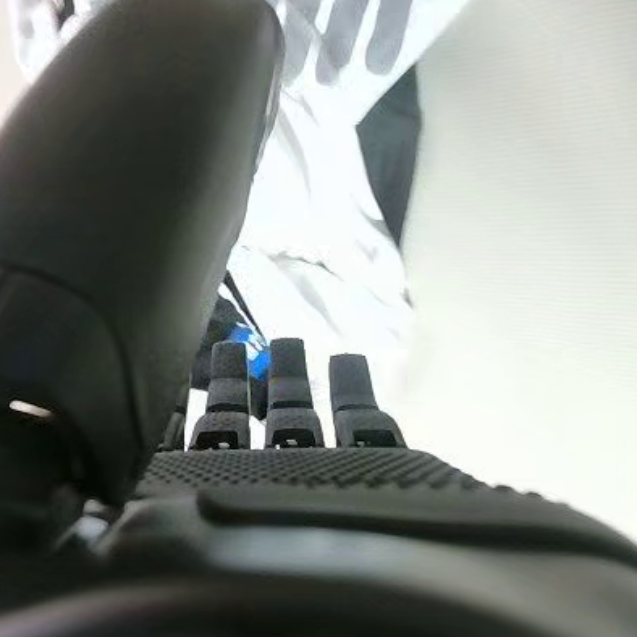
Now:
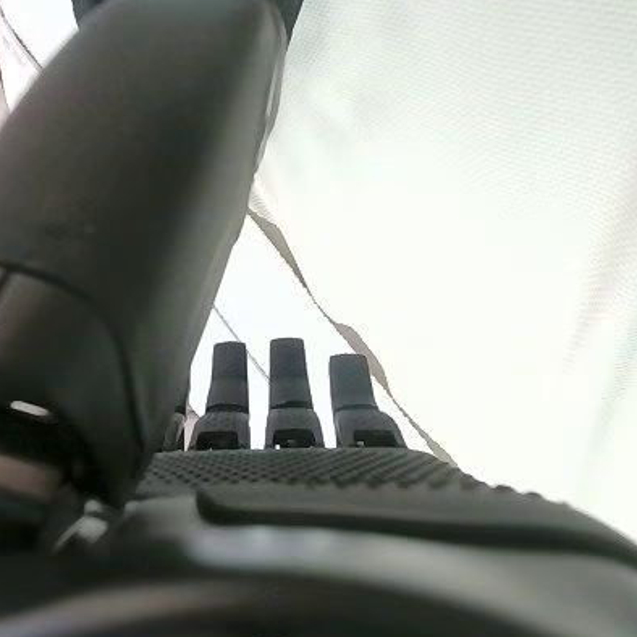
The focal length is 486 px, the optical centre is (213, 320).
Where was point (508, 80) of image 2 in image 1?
[548, 371]
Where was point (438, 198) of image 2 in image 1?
[508, 463]
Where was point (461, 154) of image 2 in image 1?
[520, 427]
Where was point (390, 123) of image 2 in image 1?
[438, 399]
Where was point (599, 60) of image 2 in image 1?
[632, 359]
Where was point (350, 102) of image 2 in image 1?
[391, 380]
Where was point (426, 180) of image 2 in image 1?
[489, 447]
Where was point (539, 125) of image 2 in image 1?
[593, 407]
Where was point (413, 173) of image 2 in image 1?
[474, 441]
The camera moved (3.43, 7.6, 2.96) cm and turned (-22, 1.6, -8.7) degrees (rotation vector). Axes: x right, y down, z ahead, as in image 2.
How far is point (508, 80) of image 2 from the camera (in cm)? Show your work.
Same point in image 1: (548, 371)
Lens distortion: small
With the camera's turn undone = (548, 371) rotated by (22, -1.6, 8.7) degrees = (536, 232)
Disparity in y = 232 − 80 = 152 px
Pixels from centre = 232 − 320 = -88 px
Depth = (focal length × move down − pixels from centre × move ahead) ÷ disparity = (486 × 7.6 − (-88) × 2.96) ÷ 152 = (3693.6 − (-260.48)) ÷ 152 = 3954.08 ÷ 152 = 26.0 cm
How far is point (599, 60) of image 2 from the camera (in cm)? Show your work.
Same point in image 1: (632, 359)
Lens distortion: small
With the camera's turn undone = (632, 359) rotated by (22, -1.6, 8.7) degrees = (620, 233)
Disparity in y = 233 − 60 = 173 px
Pixels from centre = 233 − 320 = -87 px
Depth = (focal length × move down − pixels from centre × move ahead) ÷ disparity = (486 × 7.6 − (-87) × 2.96) ÷ 173 = (3693.6 − (-257.52)) ÷ 173 = 3951.12 ÷ 173 = 22.8 cm
